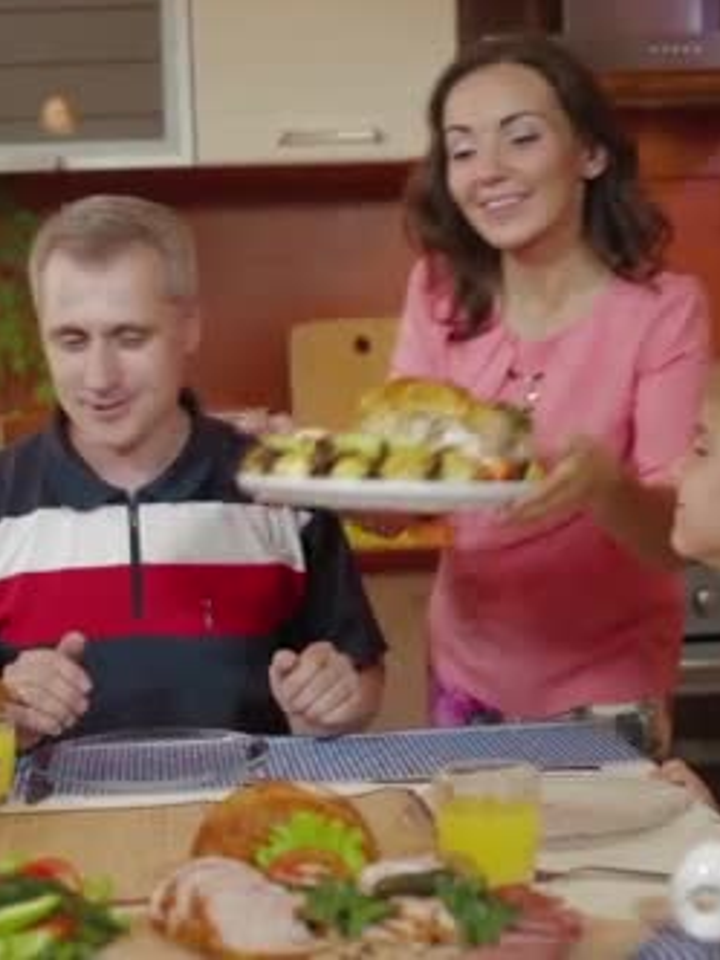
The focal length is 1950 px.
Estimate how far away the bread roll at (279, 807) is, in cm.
117.5
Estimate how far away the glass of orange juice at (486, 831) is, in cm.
121.3
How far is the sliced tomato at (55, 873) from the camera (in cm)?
111.8
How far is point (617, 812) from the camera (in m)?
1.377
